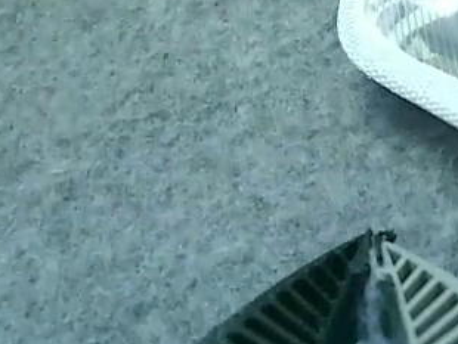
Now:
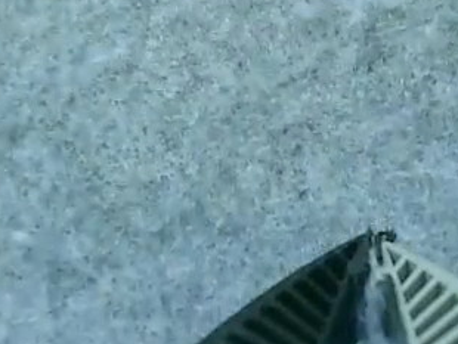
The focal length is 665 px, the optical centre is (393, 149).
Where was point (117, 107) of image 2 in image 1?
[230, 292]
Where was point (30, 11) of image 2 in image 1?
[166, 203]
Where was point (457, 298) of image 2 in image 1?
on the gripper
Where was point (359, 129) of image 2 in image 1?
hidden
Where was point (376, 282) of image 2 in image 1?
moved
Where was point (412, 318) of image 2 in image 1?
on the gripper
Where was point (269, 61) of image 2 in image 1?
hidden
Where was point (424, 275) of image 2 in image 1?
on the gripper
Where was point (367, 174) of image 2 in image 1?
out of view
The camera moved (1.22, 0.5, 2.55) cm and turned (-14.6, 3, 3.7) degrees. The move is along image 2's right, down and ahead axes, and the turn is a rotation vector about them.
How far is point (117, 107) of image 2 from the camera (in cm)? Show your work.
Same point in image 1: (230, 292)
Lens distortion: small
Without the rotation = (230, 292) rotated by (14.6, -3, -3.7) degrees = (201, 132)
Parallax in x = 201 - 117 = 84 px
Pixels from centre = 201 - 393 = -192 px
Depth = (focal length * move right - pixels from centre * move ahead) / parallax = (665 * 1.22 - (-192) * 2.55) / 84 = (811.3 - (-489.6)) / 84 = 1300.9 / 84 = 15.5 cm
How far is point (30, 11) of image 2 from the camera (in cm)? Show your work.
Same point in image 1: (166, 203)
Lens distortion: small
Without the rotation = (166, 203) rotated by (14.6, -3, -3.7) degrees = (122, 48)
Parallax in x = 122 - 30 = 92 px
Pixels from centre = 122 - 393 = -271 px
Depth = (focal length * move right - pixels from centre * move ahead) / parallax = (665 * 1.22 - (-271) * 2.55) / 92 = (811.3 - (-691.05)) / 92 = 1502.35 / 92 = 16.3 cm
